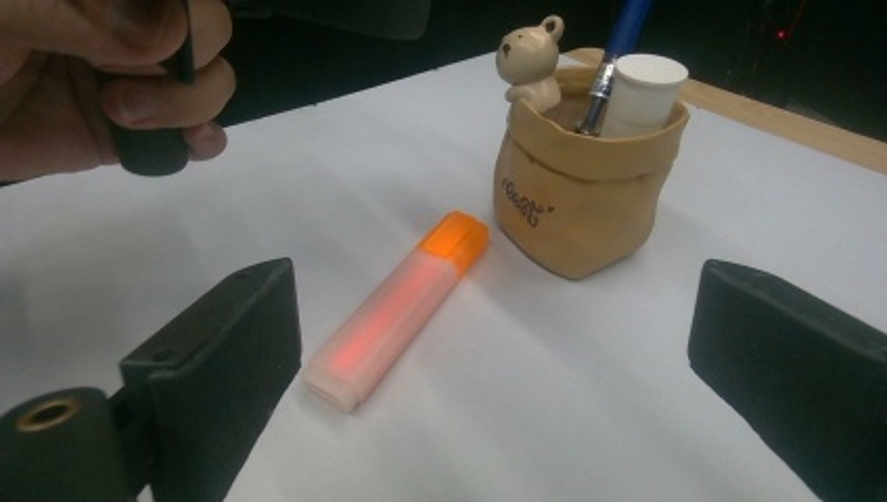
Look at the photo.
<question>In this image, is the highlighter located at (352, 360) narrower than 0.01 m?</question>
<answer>no</answer>
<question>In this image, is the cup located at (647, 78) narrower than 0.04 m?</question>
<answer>yes</answer>
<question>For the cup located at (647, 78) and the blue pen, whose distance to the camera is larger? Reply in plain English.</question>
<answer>The blue pen, by depth.</answer>
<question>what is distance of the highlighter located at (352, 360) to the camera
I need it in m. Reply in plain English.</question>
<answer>The camera is 0.177 m from the highlighter located at (352, 360).</answer>
